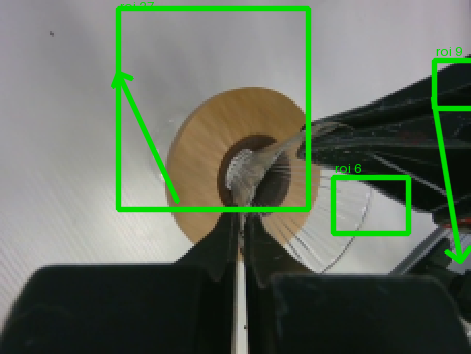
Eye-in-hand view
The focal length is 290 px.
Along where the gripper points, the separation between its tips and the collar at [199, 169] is 3.2cm.
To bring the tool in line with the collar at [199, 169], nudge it left.
